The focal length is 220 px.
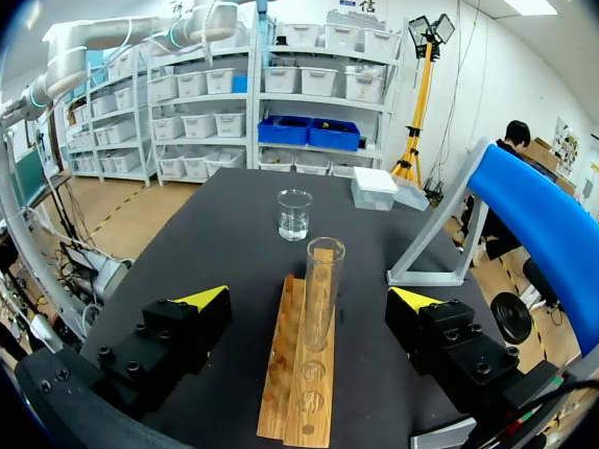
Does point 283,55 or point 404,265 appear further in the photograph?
point 283,55

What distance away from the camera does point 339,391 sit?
0.681 ft

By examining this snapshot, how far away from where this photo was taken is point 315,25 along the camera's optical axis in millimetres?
1220

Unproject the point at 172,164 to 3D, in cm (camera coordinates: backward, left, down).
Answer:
(-195.3, 132.3, -60.0)

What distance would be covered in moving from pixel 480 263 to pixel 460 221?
711 mm

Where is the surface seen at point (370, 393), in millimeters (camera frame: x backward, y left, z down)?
(-201, -84, 209)

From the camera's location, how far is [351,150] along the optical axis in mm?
1711

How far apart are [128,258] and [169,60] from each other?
5.925ft

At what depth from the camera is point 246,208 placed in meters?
0.523

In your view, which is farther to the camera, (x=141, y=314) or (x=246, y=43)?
(x=246, y=43)

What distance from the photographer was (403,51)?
1213mm

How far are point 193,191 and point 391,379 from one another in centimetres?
228.2

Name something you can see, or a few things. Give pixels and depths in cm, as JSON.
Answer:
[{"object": "tube", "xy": [321, 280], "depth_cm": 12.1}]

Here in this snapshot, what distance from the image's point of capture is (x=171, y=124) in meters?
1.730

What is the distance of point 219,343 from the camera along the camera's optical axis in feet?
0.832

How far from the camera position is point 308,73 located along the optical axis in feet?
4.661

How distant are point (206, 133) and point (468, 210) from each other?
231.9 centimetres

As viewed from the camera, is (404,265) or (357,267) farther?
(357,267)
